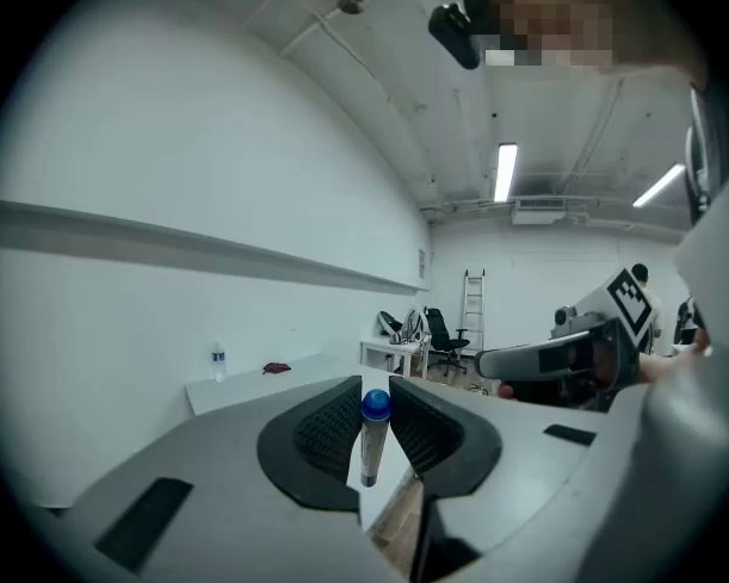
Q: Compare the surface at 432,242 with the surface at 413,222: which one is closer to the camera?
A: the surface at 413,222
Q: Ranking the white marker at 370,447 and the surface at 465,337 by distance from the camera, which comes out farther?
A: the surface at 465,337
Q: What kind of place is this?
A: It is an indoor room with white walls, tables and long ceiling lights.
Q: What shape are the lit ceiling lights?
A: They are long, thin rectangles.
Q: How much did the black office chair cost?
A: The photo can't tell.
